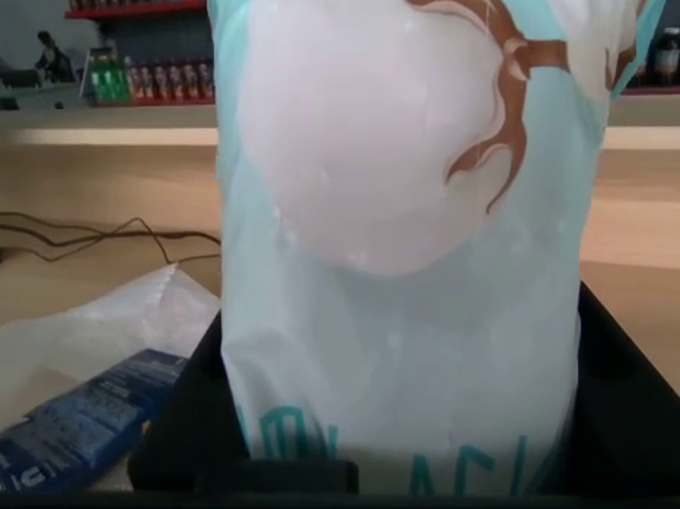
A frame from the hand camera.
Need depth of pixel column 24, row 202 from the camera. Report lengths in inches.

The camera is 31.8 inches from pixel column 24, row 202.

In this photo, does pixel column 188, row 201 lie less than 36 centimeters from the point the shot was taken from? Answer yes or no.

No.

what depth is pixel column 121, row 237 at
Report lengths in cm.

70.9 centimeters from the camera.

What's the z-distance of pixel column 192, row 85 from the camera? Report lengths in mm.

It's about 2221 millimeters away.

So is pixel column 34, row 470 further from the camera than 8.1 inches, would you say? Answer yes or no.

Yes.

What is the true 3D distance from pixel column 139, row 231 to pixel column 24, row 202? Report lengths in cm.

Straight line: 24.9 centimeters.

